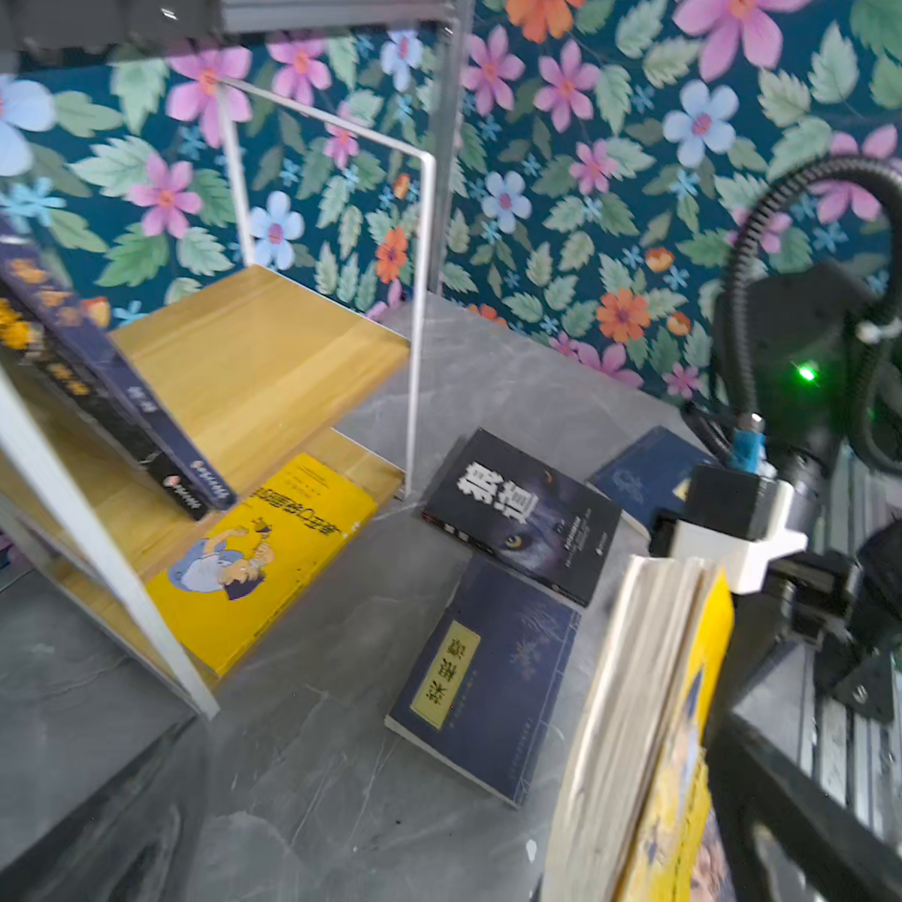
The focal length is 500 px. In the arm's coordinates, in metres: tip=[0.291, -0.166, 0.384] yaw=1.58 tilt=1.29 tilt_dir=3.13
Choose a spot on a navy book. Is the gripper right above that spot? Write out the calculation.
Navy book: pixel (479, 693)
Spot straight below the gripper: below the image
Offset right in the image ≈ 0.056 m
Offset up in the image ≈ 0.166 m
Image right, in the arm's axes = (cos(yaw), sin(yaw)) = (cos(1.58), sin(1.58)) = (-0.009, 1.000)
Image up, in the arm's axes = (-sin(yaw), cos(yaw)) = (-1.000, -0.009)
Move = offset right × image right + offset up × image up = 0.056 × (-0.009, 1.000) + 0.166 × (-1.000, -0.009) = (-0.167, 0.055) m
Target = tip + move = (0.291, -0.166) + (-0.167, 0.055) = (0.124, -0.111) m
Length of the move = √((-0.167)² + 0.055²) = 0.176 m
Lined up (within 0.02 m)? 0.176 ≥ 0.02, so no
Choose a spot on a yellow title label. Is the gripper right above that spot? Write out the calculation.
Yellow title label: pixel (455, 655)
Spot straight below the gripper: below the image
Offset right in the image ≈ 0.032 m
Offset up in the image ≈ 0.196 m
Image right, in the arm's axes = (cos(yaw), sin(yaw)) = (cos(1.58), sin(1.58)) = (-0.009, 1.000)
Image up, in the arm's axes = (-sin(yaw), cos(yaw)) = (-1.000, -0.009)
Move = offset right × image right + offset up × image up = 0.032 × (-0.009, 1.000) + 0.196 × (-1.000, -0.009) = (-0.196, 0.030) m
Target = tip + move = (0.291, -0.166) + (-0.196, 0.030) = (0.095, -0.136) m
Length of the move = √((-0.196)² + 0.030²) = 0.198 m
Lined up (within 0.02 m)? 0.198 ≥ 0.02, so no
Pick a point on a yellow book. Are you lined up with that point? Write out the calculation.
Yellow book: pixel (244, 571)
Spot straight below the gripper: below the image
Offset right in the image ≈ -0.167 m
Offset up in the image ≈ 0.243 m
Image right, in the arm's axes = (cos(yaw), sin(yaw)) = (cos(1.58), sin(1.58)) = (-0.009, 1.000)
Image up, in the arm's axes = (-sin(yaw), cos(yaw)) = (-1.000, -0.009)
Move = offset right × image right + offset up × image up = -0.167 × (-0.009, 1.000) + 0.243 × (-1.000, -0.009) = (-0.241, -0.169) m
Target = tip + move = (0.291, -0.166) + (-0.241, -0.169) = (0.050, -0.335) m
Length of the move = √((-0.241)² + (-0.169)²) = 0.294 m
Lined up (within 0.02 m)? 0.294 ≥ 0.02, so no
